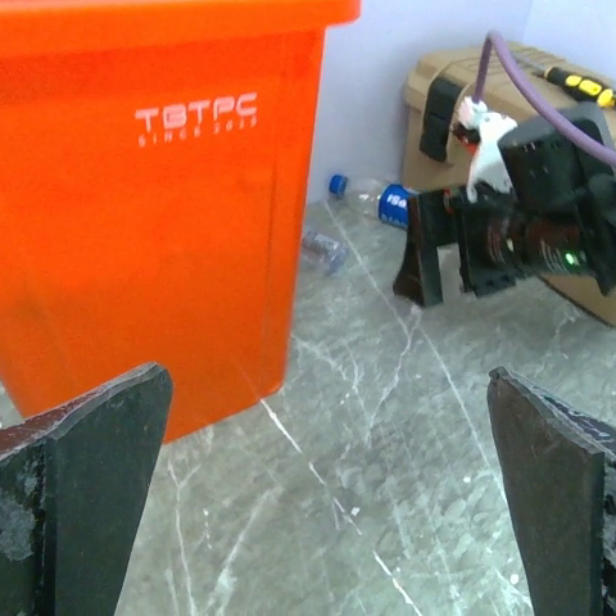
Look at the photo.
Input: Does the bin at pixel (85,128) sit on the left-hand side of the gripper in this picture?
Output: yes
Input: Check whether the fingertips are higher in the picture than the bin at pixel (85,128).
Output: No.
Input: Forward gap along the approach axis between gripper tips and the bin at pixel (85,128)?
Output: Roughly 182 mm ahead of the tips.
